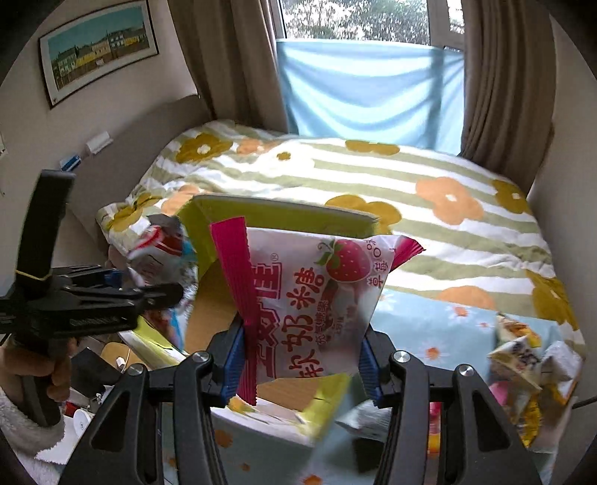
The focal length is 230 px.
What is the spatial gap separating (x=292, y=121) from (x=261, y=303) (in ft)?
5.14

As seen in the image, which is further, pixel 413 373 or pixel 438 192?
pixel 438 192

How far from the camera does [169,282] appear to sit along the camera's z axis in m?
0.18

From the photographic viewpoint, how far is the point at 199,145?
1.07 metres

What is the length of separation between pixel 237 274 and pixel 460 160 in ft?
3.98

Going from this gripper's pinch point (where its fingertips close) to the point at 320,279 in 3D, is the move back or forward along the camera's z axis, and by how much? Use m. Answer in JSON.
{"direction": "back", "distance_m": 0.030}

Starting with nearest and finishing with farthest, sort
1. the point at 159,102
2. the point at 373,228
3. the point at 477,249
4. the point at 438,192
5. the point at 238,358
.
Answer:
the point at 238,358
the point at 373,228
the point at 477,249
the point at 438,192
the point at 159,102

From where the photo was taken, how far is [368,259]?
97mm

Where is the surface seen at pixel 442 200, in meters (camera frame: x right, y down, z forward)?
(0.534, -0.204, 0.712)

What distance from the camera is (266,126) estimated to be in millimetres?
1352

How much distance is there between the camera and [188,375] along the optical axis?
0.07 metres

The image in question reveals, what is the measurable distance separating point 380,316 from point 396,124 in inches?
50.36

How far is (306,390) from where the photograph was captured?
253mm

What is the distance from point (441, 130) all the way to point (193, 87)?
1633 millimetres

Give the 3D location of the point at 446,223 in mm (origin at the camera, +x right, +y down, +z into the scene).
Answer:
(499, -106, 649)

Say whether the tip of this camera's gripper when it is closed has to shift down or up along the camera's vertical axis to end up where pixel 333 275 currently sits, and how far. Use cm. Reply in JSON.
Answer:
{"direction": "up", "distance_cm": 2.8}

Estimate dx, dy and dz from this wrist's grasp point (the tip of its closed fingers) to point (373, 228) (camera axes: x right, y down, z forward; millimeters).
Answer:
(85, -67, 125)

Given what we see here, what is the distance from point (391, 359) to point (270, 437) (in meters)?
0.13

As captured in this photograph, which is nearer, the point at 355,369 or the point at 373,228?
the point at 355,369

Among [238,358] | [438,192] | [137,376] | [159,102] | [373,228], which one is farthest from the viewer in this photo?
[159,102]

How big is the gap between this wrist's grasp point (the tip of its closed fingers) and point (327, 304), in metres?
0.04

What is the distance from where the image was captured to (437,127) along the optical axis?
39.97 inches

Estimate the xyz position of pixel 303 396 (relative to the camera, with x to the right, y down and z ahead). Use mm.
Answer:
(6, 178, 248)

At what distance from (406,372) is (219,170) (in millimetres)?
1077

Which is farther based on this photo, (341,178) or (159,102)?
(159,102)

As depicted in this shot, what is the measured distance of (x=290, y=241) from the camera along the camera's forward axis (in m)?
0.10

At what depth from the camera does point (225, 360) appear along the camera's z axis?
79 mm
